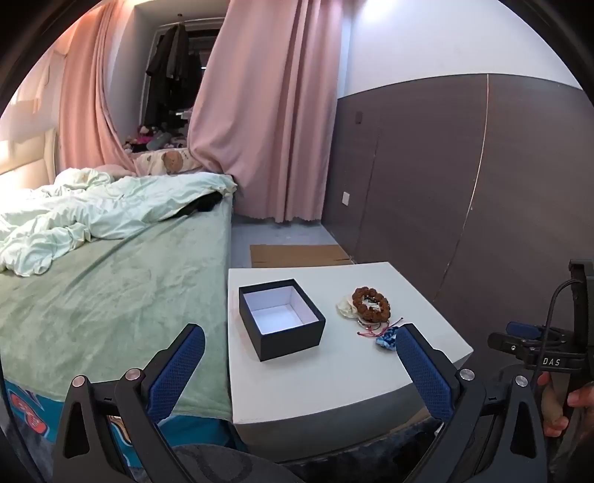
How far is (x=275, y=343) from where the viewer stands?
30.3cm

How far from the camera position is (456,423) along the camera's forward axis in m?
0.040

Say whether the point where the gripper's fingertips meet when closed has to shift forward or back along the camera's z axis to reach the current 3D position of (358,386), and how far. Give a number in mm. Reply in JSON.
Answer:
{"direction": "forward", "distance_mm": 153}

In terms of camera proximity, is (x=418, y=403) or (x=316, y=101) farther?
(x=316, y=101)

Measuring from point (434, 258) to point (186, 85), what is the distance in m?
2.594

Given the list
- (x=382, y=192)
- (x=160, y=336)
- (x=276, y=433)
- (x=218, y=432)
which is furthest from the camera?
(x=382, y=192)

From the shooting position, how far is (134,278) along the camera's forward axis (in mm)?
428

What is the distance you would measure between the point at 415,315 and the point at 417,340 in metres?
0.409

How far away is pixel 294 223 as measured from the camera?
2.086m

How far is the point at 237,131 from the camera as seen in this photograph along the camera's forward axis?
149.4 cm

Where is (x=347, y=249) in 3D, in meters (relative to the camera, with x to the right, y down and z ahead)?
(0.352, -0.061, 1.637)

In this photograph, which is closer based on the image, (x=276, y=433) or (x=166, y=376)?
(x=166, y=376)

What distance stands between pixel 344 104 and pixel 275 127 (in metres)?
0.597

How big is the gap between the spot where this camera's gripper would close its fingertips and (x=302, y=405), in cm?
19.6

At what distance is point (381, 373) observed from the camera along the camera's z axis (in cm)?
30.5

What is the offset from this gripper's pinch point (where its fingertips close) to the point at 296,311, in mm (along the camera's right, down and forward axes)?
(-5, 62, 280)

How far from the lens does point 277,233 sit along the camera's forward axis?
1841mm

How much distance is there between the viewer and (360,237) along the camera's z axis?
145.7 cm

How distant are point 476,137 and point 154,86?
2409 mm

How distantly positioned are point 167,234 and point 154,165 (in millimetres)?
1339

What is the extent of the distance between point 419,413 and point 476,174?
882 mm

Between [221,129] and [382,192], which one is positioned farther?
[221,129]

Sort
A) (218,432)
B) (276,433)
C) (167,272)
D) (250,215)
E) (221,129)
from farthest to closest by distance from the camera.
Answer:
(250,215) → (221,129) → (167,272) → (276,433) → (218,432)

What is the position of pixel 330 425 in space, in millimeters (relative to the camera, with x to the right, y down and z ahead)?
(49, 255, 279)

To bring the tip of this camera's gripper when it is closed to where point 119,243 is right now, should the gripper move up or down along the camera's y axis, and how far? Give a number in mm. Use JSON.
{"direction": "up", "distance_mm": 80}

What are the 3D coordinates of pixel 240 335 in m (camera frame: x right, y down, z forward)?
(-0.095, 0.126, 0.350)

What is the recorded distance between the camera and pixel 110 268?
439 mm
